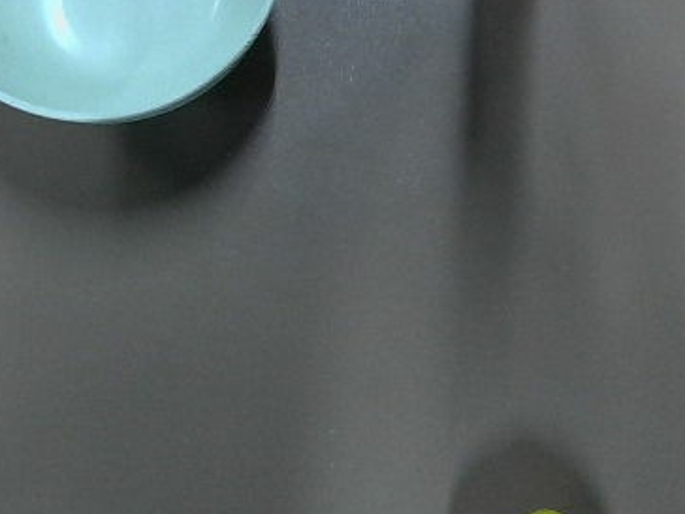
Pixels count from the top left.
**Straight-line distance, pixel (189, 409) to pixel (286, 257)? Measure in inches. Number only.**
2.7

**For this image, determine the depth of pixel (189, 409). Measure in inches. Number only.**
13.2

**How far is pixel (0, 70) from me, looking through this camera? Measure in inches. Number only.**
12.1

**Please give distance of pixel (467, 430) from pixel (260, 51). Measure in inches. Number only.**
6.7

